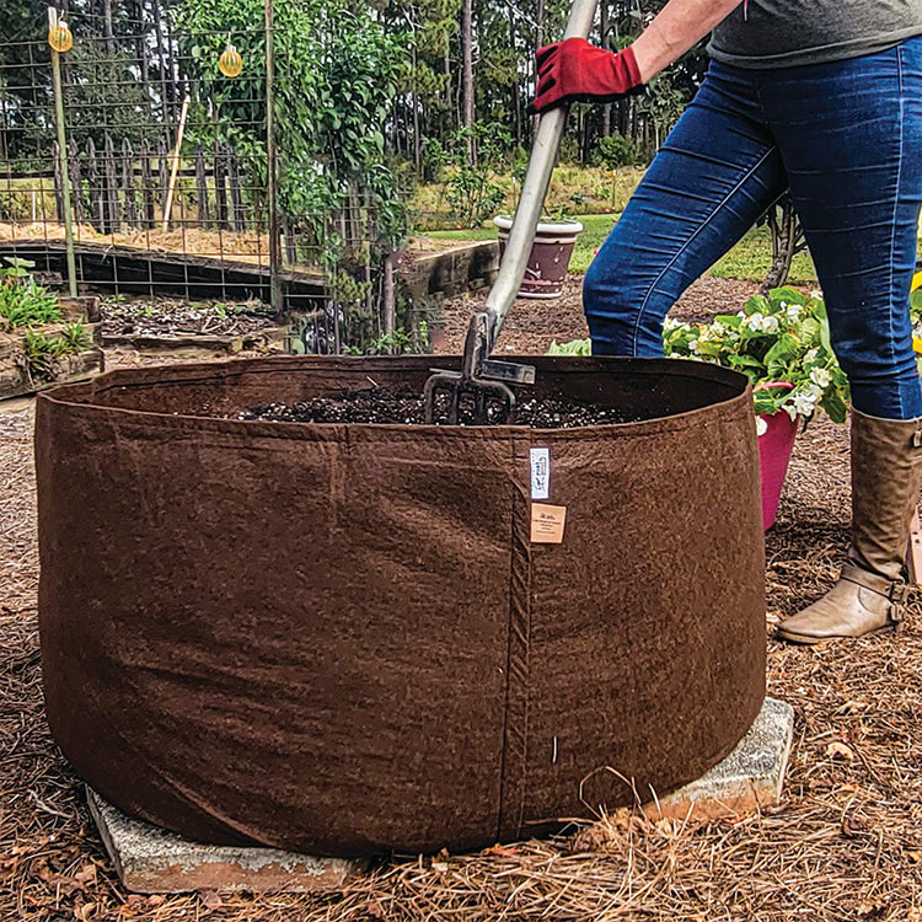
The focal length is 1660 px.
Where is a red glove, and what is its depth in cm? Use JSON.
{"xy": [583, 74], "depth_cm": 259.9}
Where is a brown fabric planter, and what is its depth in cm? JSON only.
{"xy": [395, 602], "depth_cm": 216.8}
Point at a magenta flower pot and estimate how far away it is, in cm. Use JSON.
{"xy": [775, 461], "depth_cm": 359.7}
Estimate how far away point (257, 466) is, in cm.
216.1
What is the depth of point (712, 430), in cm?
232.1
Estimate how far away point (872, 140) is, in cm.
276.3
